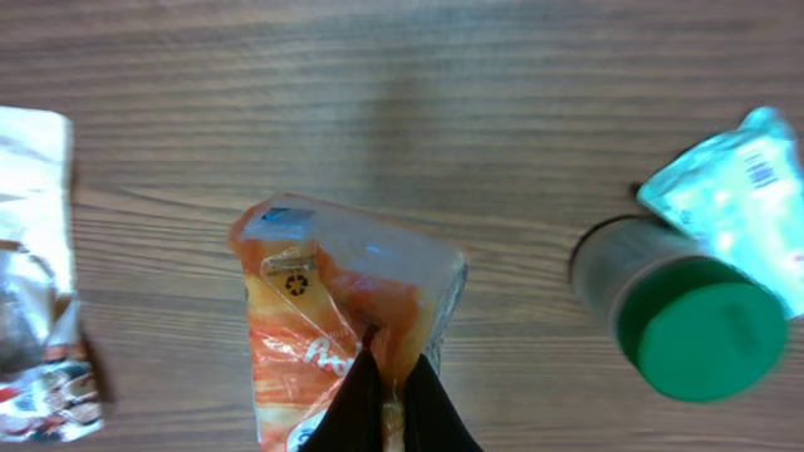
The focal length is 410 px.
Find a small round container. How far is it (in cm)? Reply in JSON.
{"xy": [696, 322], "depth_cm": 17.6}
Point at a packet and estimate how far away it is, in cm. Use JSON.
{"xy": [724, 193], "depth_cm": 22.2}
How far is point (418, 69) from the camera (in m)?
0.22
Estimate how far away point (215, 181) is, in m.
0.24
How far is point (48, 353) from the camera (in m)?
0.26
